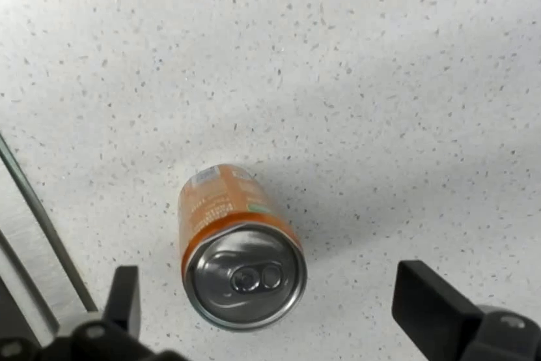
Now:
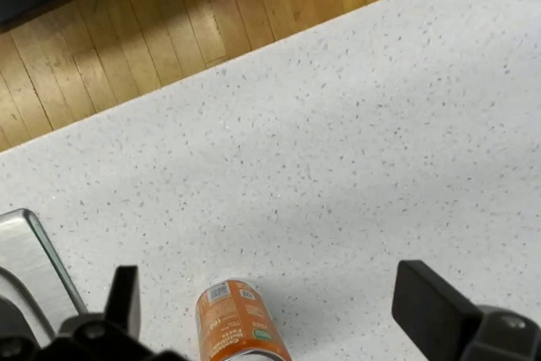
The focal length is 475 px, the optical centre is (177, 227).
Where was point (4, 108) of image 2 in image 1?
out of view
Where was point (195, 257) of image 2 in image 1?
[176, 135]
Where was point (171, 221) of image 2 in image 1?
[144, 86]
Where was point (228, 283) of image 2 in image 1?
[218, 167]
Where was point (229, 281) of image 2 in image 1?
[220, 165]
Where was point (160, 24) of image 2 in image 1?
out of view
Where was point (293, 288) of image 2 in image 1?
[302, 177]
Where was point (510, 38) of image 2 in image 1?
out of view
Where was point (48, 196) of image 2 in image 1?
out of view
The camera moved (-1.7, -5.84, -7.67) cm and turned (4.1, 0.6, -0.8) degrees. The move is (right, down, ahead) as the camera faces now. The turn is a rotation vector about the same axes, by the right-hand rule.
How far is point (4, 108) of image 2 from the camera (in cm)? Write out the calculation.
Same point in image 1: out of view, so can't triangulate
Depth ≈ 116.9 cm
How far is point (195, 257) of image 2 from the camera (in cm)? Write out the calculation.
Same point in image 1: (176, 135)
Lens distortion: small
Corrected for the turn = (176, 135) rotated by (-4.1, -0.6, 0.8) degrees = (172, 170)
Disparity in y = 170 − 257 = -87 px
Pixels from centre = 170 − 227 = -57 px
Depth = (focal length × move down − pixels from centre × move ahead) ÷ disparity = (475 × (-5.84) − (-57) × (-7.67)) ÷ (-87) = (-2774 − 437.19) ÷ (-87) = -3211.19 ÷ (-87) = 36.9 cm
